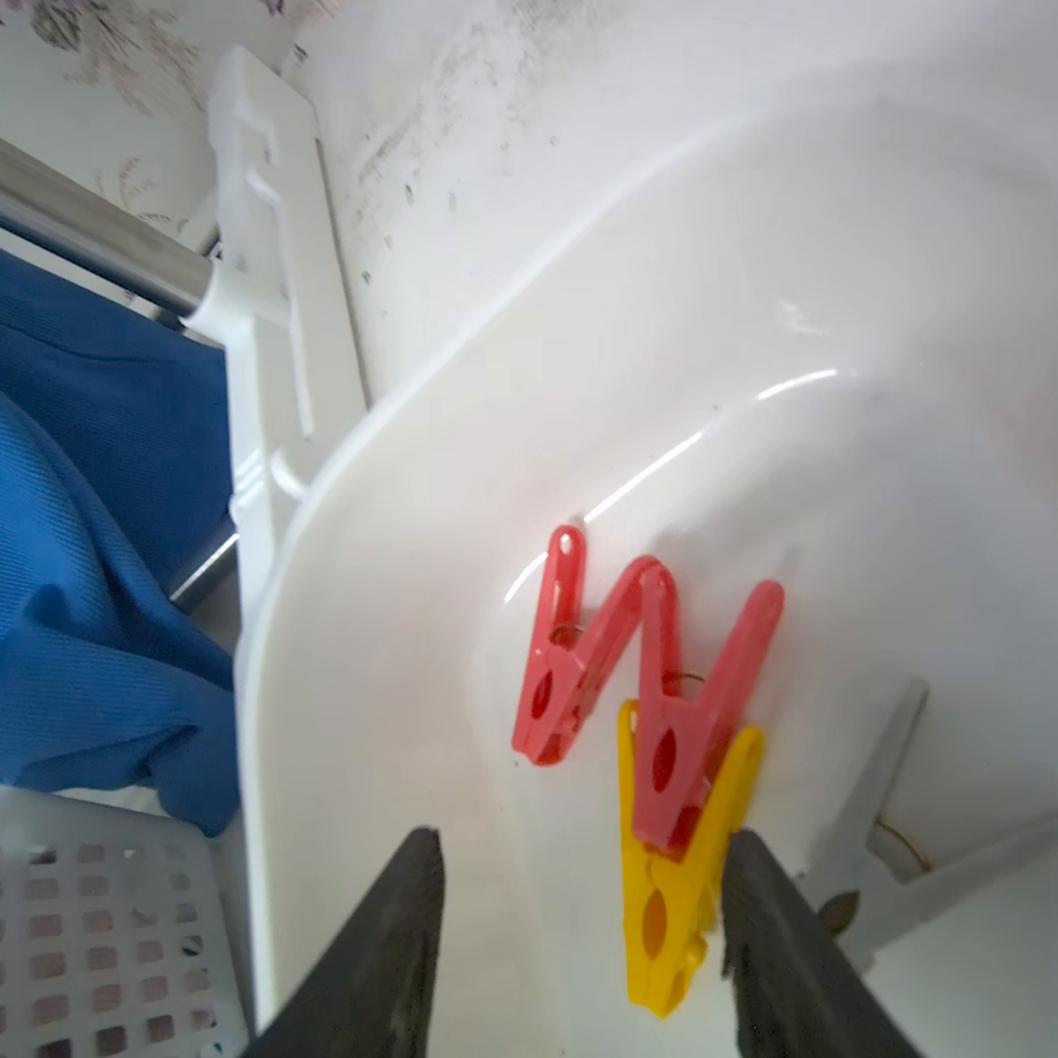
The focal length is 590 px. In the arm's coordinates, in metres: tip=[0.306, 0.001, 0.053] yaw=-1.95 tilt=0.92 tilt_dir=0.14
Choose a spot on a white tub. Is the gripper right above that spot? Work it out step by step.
White tub: at (1006, 459)
Going straight down, the gripper lands at: (665, 835)
Offset right in the image ≈ 0.068 m
Offset up in the image ≈ 0.062 m
Image right, in the arm's axes = (cos(yaw), sin(yaw)) = (cos(-1.95), sin(-1.95)) = (-0.370, -0.929)
Image up, in the arm's axes = (-sin(yaw), cos(yaw)) = (0.929, -0.370)
Move = offset right × image right + offset up × image up = 0.068 × (-0.370, -0.929) + 0.062 × (0.929, -0.370) = (0.032, -0.086) m
Target = tip + move = (0.306, 0.001) + (0.032, -0.086) = (0.338, -0.085) m
Length of the move = √(0.032² + (-0.086)²) = 0.092 m
Lined up (within 0.02 m)? 0.092 ≥ 0.02, so no
